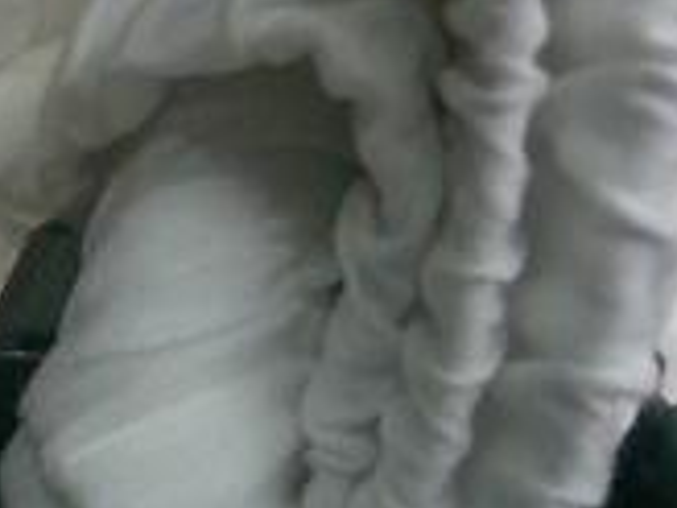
Find the distance between the spot at pixel x=584, y=175 and the camera. Tell me briefly.
Answer: Its depth is about 6.3cm.
please estimate depth for the spot at pixel x=163, y=340
Tell me briefly.
Answer: The camera is 7.2cm from the spot at pixel x=163, y=340.
What distance separates the spot at pixel x=26, y=460 from the camera? Tell me briefly.
Answer: About 7.1cm from the camera.
Looking at this photo, what's the depth of the spot at pixel x=315, y=237? Tell me briefly.
Answer: Roughly 7.7cm.
How far is the spot at pixel x=315, y=80 from me, looking through this camera? Tell me briefly.
Answer: Depth: 7.7cm.
Depth to the spot at pixel x=406, y=92, please. Tell me briefly.
Answer: That's 6.8cm.
Depth reading at the spot at pixel x=183, y=113? Tell me briefly.
Answer: Close to 7.9cm.
